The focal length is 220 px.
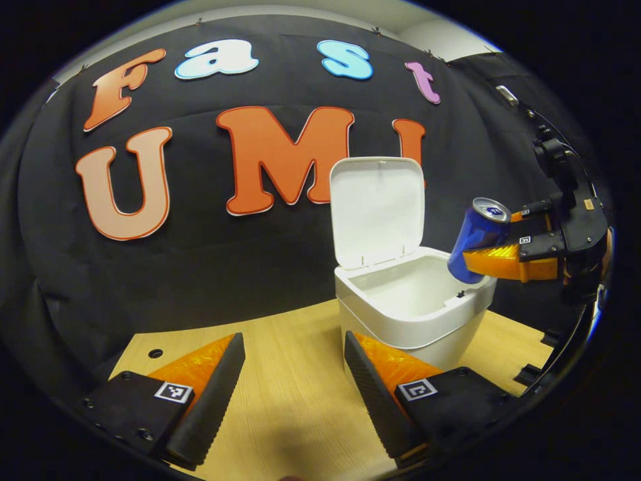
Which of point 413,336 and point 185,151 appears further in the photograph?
point 185,151

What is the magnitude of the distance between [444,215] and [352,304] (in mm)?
655

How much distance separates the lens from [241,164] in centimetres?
46.4

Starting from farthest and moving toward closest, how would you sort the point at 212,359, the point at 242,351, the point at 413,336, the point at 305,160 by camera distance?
the point at 305,160 > the point at 413,336 > the point at 242,351 > the point at 212,359

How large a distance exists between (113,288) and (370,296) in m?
0.702

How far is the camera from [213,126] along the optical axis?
15.89 inches

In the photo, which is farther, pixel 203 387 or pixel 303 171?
pixel 303 171

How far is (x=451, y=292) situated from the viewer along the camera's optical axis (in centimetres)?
30.9

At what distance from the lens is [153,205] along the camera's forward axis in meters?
0.401

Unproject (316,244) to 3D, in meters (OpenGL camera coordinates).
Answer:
(-0.012, -0.014, -0.620)

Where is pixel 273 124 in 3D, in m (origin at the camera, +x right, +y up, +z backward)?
(-0.108, 0.335, -0.459)

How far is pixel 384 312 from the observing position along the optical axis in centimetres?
20.7

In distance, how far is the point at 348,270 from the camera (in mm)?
352

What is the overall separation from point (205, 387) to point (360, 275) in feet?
0.977

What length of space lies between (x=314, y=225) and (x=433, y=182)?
1.583ft

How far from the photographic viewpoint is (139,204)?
38.2 cm

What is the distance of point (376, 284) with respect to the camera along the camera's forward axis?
35.8cm

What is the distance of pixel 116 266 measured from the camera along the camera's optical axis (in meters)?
0.391

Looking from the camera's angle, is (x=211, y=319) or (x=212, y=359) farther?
(x=211, y=319)

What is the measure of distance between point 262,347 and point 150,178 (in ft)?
1.939

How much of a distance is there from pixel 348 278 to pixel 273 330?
398mm

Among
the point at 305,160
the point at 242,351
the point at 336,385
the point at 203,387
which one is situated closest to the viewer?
the point at 203,387

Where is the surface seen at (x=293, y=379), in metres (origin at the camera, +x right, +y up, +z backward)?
(-0.051, -0.369, -0.401)
